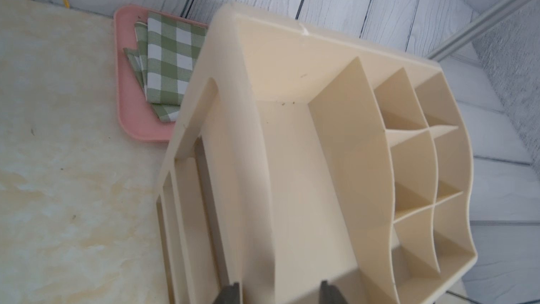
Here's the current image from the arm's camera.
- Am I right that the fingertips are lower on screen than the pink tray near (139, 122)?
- Yes.
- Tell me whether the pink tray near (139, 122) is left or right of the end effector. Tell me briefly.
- Looks like left.
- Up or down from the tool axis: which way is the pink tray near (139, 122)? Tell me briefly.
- Move the gripper down.
